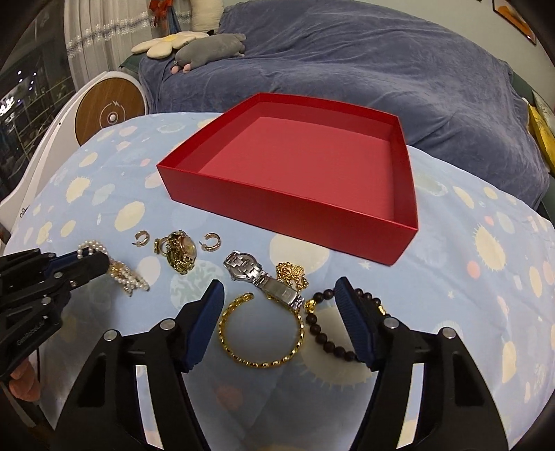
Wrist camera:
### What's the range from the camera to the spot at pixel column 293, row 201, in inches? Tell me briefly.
Maybe 6.0 inches.

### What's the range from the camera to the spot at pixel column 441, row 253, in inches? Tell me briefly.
Maybe 6.6 inches.

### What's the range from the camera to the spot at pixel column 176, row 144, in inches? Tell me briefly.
Maybe 12.2 inches.

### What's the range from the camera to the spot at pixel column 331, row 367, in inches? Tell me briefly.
Maybe 4.6 inches.

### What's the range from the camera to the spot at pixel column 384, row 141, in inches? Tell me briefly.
Maybe 11.8 inches.

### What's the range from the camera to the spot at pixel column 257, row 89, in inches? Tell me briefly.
Maybe 29.1 inches.

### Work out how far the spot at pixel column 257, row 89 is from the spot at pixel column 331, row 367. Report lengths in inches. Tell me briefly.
About 35.7 inches apart.

